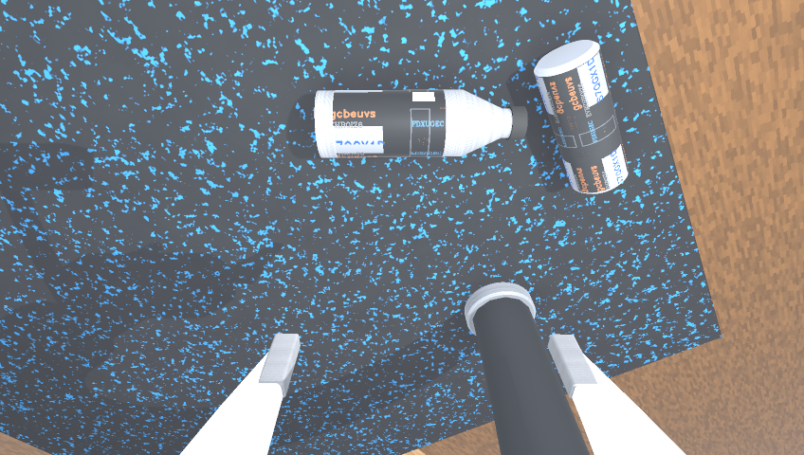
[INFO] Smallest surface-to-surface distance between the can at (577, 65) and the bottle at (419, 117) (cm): 1.7
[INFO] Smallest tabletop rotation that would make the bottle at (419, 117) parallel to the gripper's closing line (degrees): 0
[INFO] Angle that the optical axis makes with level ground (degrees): 57
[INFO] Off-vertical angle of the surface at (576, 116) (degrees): 67
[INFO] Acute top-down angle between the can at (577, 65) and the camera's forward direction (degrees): 25
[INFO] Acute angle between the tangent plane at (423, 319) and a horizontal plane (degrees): 0
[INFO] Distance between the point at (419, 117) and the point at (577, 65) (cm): 13.1
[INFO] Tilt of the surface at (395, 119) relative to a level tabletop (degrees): 26
